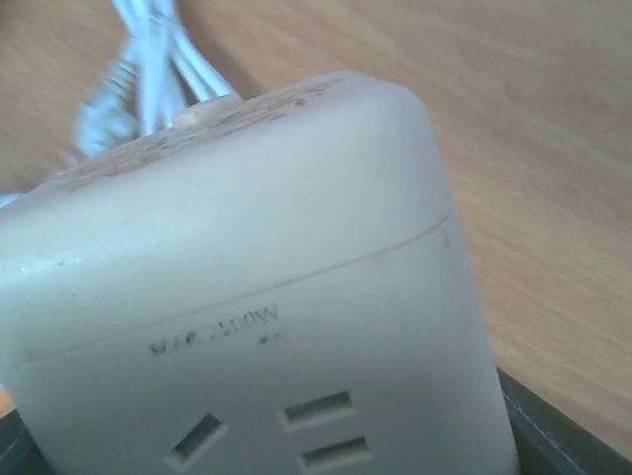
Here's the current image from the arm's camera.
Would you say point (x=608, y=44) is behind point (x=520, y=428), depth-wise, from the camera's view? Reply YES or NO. YES
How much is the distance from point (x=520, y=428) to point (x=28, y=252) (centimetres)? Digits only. 6.8
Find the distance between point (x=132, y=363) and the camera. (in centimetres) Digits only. 6.2
